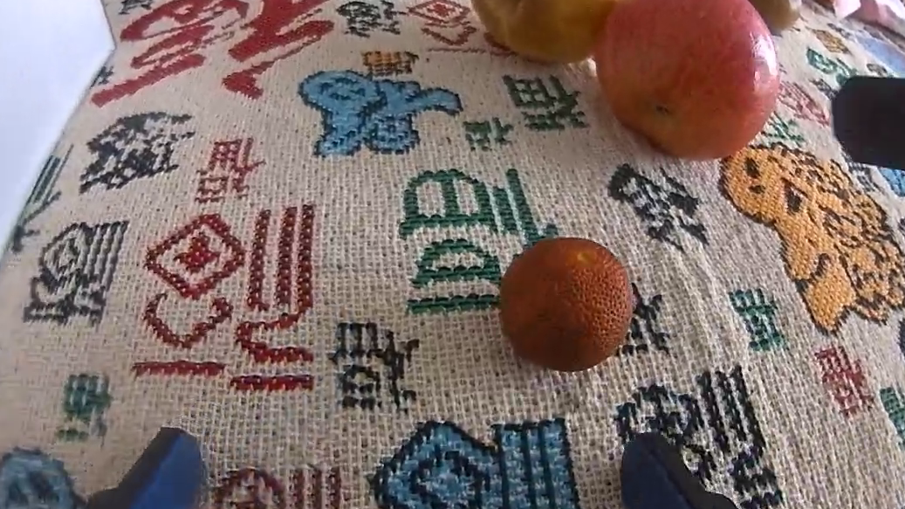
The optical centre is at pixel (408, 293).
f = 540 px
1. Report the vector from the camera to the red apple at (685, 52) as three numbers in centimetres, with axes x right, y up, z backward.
(8.8, 7.3, -14.1)
